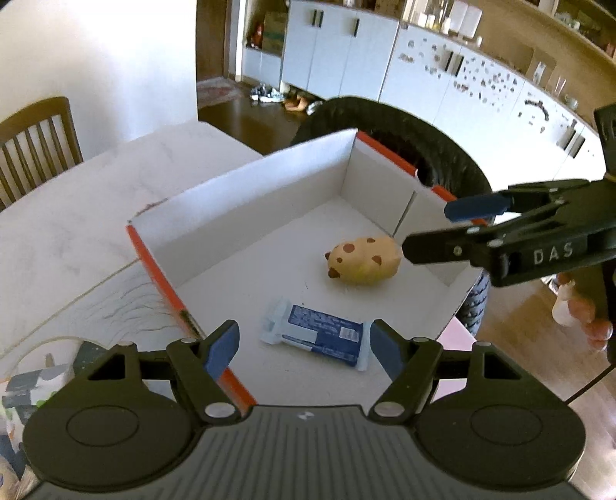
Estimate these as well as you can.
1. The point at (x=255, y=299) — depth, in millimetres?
That's 268mm.
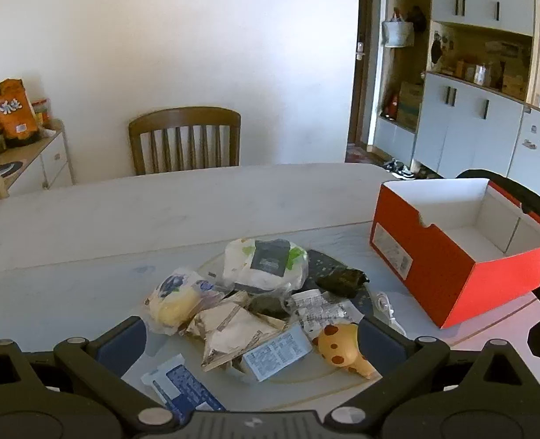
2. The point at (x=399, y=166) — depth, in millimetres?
That's 2663mm.
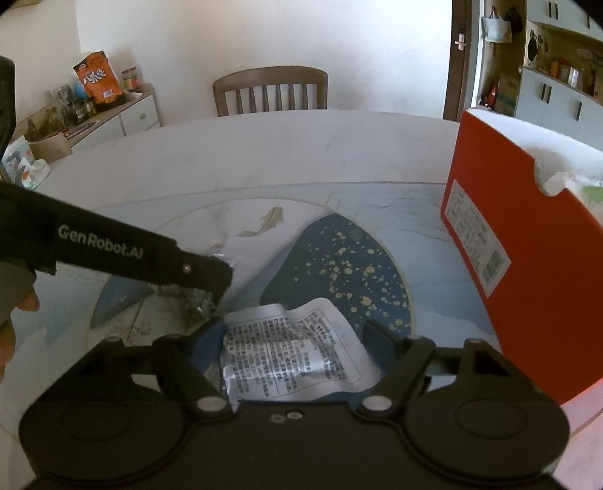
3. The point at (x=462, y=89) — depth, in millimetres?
That's 2063mm.
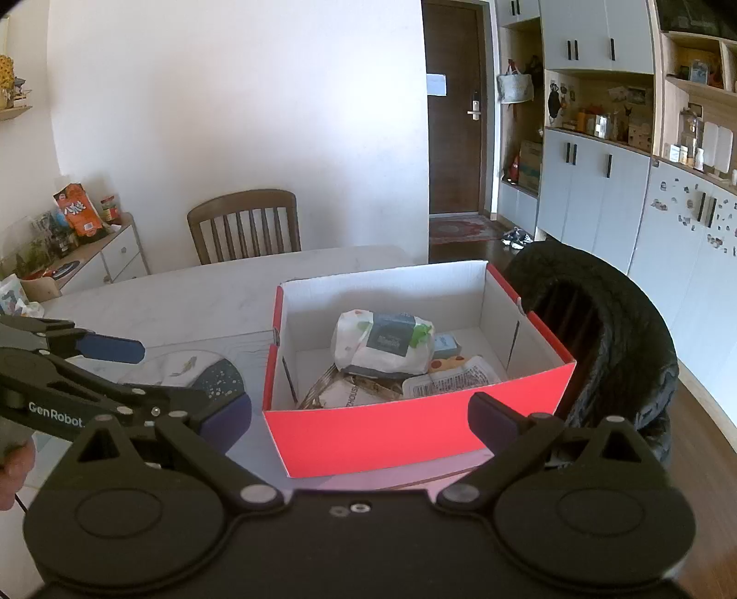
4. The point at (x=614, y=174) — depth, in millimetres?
That's 1395mm.
